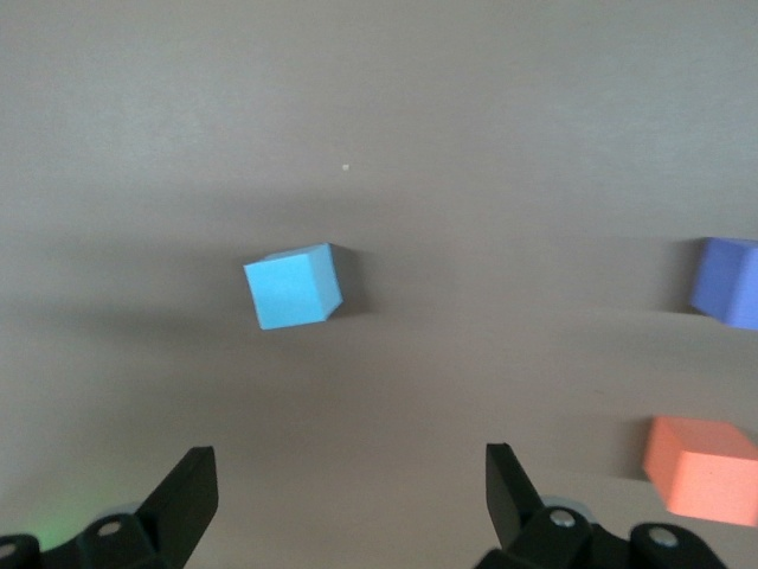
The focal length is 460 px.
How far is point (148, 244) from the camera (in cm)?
47.0
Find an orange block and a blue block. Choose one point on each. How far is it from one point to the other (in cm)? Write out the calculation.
Orange block: at (701, 462), depth ≈ 36.9 cm
Blue block: at (293, 283), depth ≈ 38.7 cm
Difference across the image ≈ 36.5 cm
Depth difference = 38.7 − 36.9 = 1.8 cm
Distance = √(difference across the image² + depth difference²) = √(36.5² + 1.8²) = 36.5 cm
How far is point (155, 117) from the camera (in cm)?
43.4
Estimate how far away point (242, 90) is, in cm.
41.4
